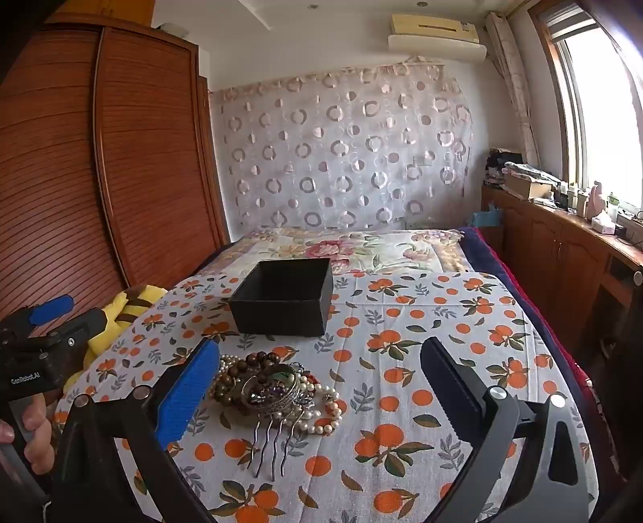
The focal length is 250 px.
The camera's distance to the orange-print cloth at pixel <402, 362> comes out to 10 inches.
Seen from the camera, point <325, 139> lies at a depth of 76 inches.
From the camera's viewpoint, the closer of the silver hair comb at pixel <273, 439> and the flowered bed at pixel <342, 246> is the silver hair comb.
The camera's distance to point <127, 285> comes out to 31 inches.
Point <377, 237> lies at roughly 54 inches from the camera.
